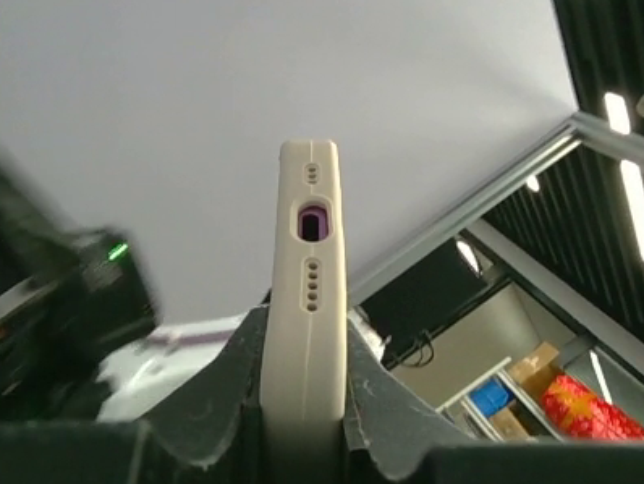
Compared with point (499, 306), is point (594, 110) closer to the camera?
yep
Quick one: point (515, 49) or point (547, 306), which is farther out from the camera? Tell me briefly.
point (547, 306)
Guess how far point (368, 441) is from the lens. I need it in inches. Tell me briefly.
Maybe 3.0 inches.
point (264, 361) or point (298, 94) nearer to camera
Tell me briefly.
Closer: point (264, 361)
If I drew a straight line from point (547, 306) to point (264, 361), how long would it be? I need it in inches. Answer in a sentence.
They're about 189.4 inches apart.
